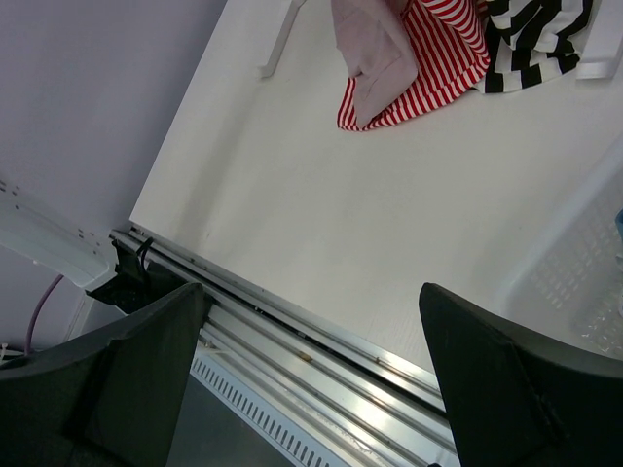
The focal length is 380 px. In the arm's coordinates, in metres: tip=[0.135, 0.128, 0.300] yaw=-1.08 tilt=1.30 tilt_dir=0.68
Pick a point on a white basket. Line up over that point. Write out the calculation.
White basket: pixel (563, 292)
Going straight down, the gripper lands at: (479, 346)
Gap right in the picture ≈ 0.080 m
Gap up in the picture ≈ 0.043 m
Picture right, in the arm's axes = (cos(yaw), sin(yaw)) = (cos(-1.08), sin(-1.08)) = (0.471, -0.882)
Picture up, in the arm's axes = (-sin(yaw), cos(yaw)) = (0.882, 0.471)
Move = gap right × picture right + gap up × picture up = 0.080 × (0.471, -0.882) + 0.043 × (0.882, 0.471) = (0.076, -0.050) m
New position = tip + move = (0.135, 0.128) + (0.076, -0.050) = (0.211, 0.078) m
Distance to move = √(0.076² + (-0.050)²) = 0.091 m
Lined up before the move (within 0.02 m)? 0.091 ≥ 0.02, so no
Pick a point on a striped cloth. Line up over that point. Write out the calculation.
Striped cloth: pixel (451, 43)
Going straight down, the gripper lands at: (479, 346)
Gap right in the picture ≈ 0.029 m (measured parallel to the ground, though from here the point appears left of the landing spot)
Gap up in the picture ≈ 0.352 m
Picture right, in the arm's axes = (cos(yaw), sin(yaw)) = (cos(-1.08), sin(-1.08)) = (0.471, -0.882)
Picture up, in the arm's axes = (-sin(yaw), cos(yaw)) = (0.882, 0.471)
Move = gap right × picture right + gap up × picture up = 0.029 × (0.471, -0.882) + 0.352 × (0.882, 0.471) = (0.324, 0.140) m
New position = tip + move = (0.135, 0.128) + (0.324, 0.140) = (0.459, 0.268) m
Distance to move = √(0.324² + 0.140²) = 0.353 m
Lined up before the move (within 0.02 m)? 0.353 ≥ 0.02, so no
